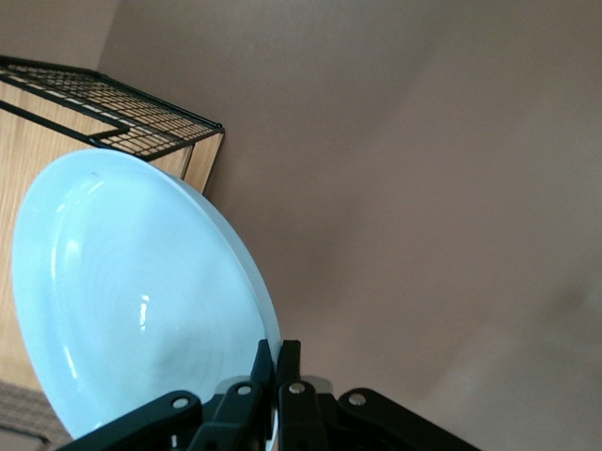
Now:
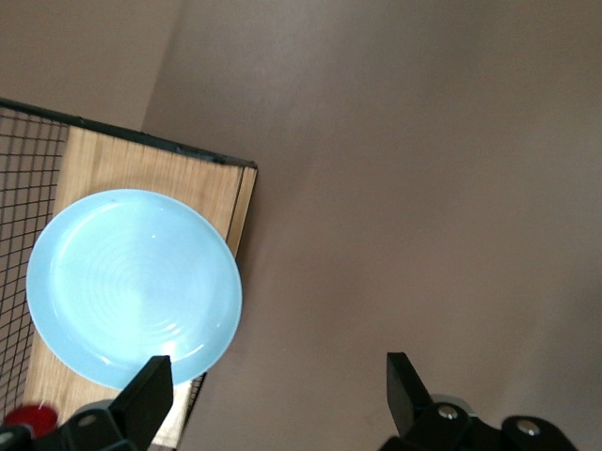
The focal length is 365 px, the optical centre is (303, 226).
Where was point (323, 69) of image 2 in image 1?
[305, 27]
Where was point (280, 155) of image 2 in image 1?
[249, 118]
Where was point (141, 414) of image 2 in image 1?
on the gripper
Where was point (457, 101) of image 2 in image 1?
[448, 85]
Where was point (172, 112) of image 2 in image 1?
[133, 53]
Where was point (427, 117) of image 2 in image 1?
[413, 98]
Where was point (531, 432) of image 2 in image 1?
on the gripper
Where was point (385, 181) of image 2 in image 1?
[357, 161]
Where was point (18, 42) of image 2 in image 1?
out of view
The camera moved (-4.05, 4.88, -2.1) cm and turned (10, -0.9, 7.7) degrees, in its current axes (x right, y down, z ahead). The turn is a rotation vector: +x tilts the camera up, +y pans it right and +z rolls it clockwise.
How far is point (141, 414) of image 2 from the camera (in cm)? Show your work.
In image 1: it moves with the camera, so can't triangulate
Depth by eye ≈ 12.1 cm
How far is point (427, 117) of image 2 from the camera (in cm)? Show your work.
In image 1: (413, 98)
Lens distortion: small
Corrected for the turn = (413, 98) rotated by (-10, 0.9, -7.7) degrees = (401, 152)
Shift in y = 152 − 117 = 35 px
Pixels from centre = 152 − 226 = -74 px
Depth = (focal length × move down − pixels from centre × move ahead) / shift = (365 × 4.88 − (-74) × (-2.1)) / 35 = (1781.2 − 155.4) / 35 = 1625.8 / 35 = 46.5 cm
